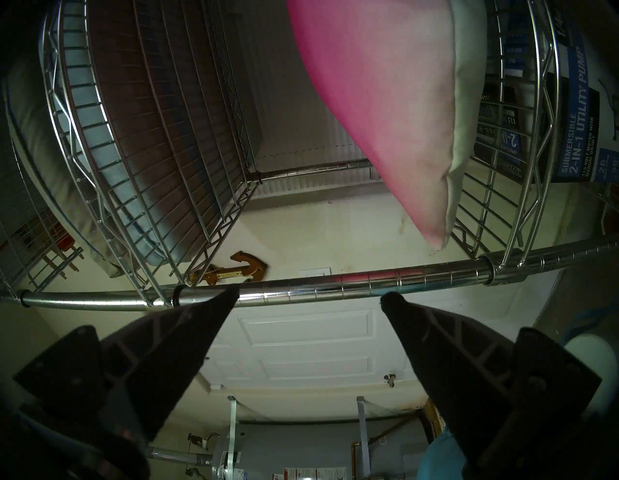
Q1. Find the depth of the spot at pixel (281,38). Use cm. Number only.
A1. 56.6

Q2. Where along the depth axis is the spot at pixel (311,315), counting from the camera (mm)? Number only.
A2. 1046

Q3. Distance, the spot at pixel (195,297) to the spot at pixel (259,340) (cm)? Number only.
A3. 104.0

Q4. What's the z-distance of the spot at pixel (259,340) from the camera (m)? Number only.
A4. 1.165

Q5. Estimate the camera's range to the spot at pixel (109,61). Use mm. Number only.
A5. 183

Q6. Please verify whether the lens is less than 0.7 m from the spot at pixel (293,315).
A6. No.

